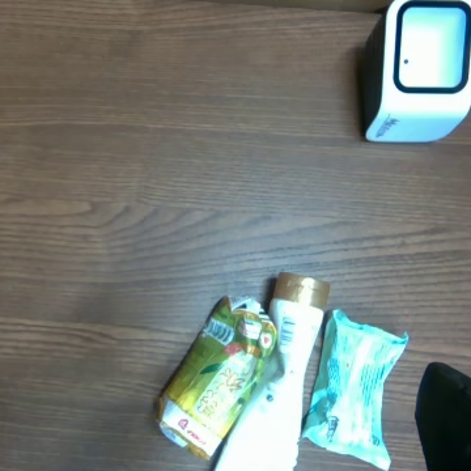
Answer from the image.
[request] Which direction, right or left, in the image should the gold cap near (304, 289) be carried to place it onto the white barcode scanner near (419, 56)?
A: right
B: left
[reply] A: right
[request] After a horizontal flip of the picture, which one should I tell a viewer is the rightmost, the packet near (207, 393) or the gold cap near (304, 289)?
A: the gold cap
B: the packet
[reply] B: the packet
[request] To set a cup at the far right of the pair in the image, next to which object should it go, the white barcode scanner near (419, 56) or the packet near (207, 393)?
A: the packet
B: the white barcode scanner
[reply] B: the white barcode scanner
